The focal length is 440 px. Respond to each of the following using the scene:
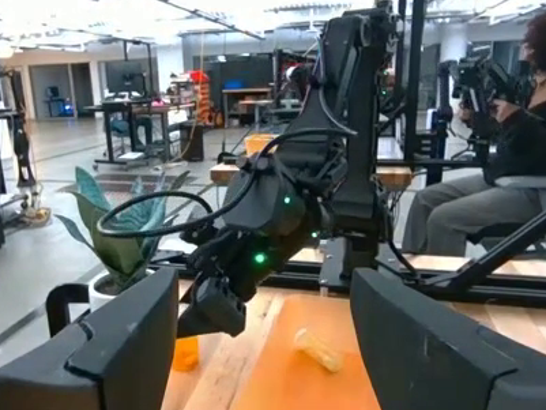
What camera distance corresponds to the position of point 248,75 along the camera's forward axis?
17.677ft

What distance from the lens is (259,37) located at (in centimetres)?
531.4

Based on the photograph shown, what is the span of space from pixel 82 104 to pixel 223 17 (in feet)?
7.021

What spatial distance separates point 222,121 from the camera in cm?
543.8

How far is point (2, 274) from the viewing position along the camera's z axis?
296.8cm

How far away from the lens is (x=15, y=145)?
442.9cm

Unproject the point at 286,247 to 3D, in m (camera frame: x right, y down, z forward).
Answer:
(0.012, 0.041, 0.430)

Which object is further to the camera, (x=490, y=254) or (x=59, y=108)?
(x=59, y=108)

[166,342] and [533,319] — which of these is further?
[533,319]

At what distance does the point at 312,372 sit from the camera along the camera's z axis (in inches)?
21.06

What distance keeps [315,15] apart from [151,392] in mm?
5611

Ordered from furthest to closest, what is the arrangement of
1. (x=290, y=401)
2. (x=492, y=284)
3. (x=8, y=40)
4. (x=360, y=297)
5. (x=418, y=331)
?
(x=8, y=40), (x=492, y=284), (x=290, y=401), (x=360, y=297), (x=418, y=331)

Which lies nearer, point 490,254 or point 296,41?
point 490,254

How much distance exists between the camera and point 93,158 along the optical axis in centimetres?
531.7

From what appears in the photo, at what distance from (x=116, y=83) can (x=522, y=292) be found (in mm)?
5509

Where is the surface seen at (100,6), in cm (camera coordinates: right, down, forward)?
(-210.4, -241.4, 519.0)

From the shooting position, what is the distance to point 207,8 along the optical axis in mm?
5239

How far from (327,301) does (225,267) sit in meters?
0.202

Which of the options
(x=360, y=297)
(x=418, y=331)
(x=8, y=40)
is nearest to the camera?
(x=418, y=331)

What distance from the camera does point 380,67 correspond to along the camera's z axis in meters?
0.540

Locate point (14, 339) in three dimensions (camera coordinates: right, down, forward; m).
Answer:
(-1.368, 0.713, 2.187)

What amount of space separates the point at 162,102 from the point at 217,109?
68.1 centimetres

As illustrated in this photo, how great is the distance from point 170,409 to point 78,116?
588.2 centimetres
